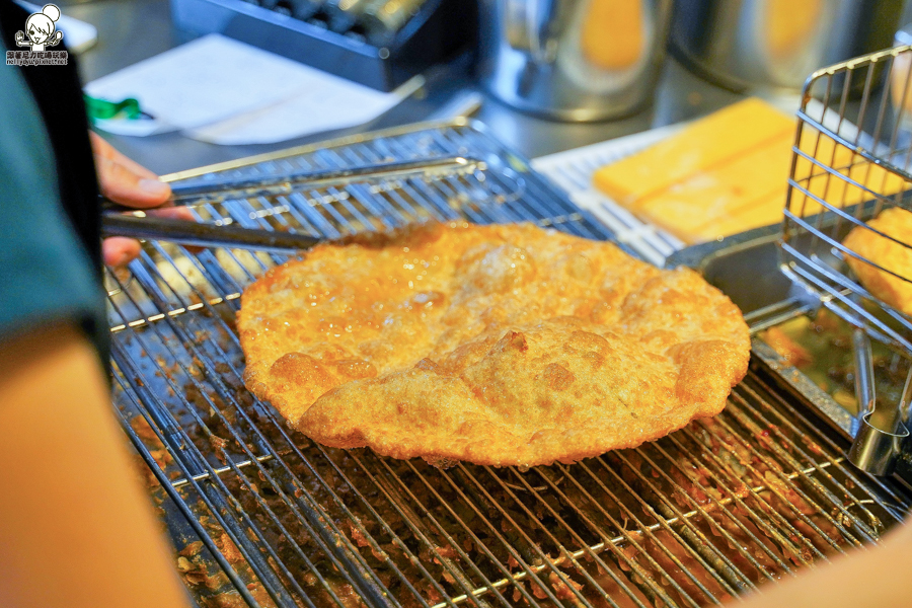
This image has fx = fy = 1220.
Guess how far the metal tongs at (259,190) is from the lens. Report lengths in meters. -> 0.551
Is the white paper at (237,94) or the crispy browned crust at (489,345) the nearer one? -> crispy browned crust
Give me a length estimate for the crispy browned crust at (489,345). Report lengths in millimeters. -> 194
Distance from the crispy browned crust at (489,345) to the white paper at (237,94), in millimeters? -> 332
